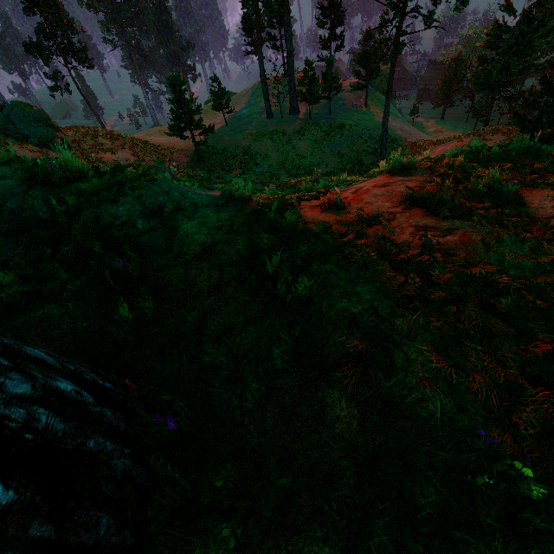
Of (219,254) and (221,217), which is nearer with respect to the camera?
(219,254)

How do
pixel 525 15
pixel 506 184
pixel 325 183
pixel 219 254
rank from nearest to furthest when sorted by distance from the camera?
pixel 219 254 → pixel 506 184 → pixel 325 183 → pixel 525 15

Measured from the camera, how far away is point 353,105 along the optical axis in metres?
41.2

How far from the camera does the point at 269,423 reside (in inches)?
78.1

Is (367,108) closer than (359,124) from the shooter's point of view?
No

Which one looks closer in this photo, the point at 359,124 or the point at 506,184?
the point at 506,184

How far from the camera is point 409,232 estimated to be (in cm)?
348

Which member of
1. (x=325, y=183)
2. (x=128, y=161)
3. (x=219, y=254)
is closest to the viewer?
(x=219, y=254)

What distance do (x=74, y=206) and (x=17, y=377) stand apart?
3.16 m

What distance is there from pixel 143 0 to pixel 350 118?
7780 centimetres

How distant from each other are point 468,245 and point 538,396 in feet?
5.68

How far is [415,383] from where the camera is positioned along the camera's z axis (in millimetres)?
2023

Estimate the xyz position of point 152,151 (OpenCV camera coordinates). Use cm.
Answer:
(-1399, -1418, 3119)

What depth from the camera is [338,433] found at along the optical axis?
1873 mm

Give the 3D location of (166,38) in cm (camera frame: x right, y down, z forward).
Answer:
(-2757, -5957, 6919)

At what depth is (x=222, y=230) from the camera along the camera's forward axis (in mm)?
3545

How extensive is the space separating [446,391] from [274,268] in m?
1.66

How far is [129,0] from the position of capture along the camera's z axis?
6712cm

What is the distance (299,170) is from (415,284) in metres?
29.2

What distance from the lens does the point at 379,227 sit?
12.3ft

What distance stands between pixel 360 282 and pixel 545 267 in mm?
2099

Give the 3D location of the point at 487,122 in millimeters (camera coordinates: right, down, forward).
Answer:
(29177, -21389, 38344)

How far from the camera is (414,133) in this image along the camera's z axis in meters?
36.3
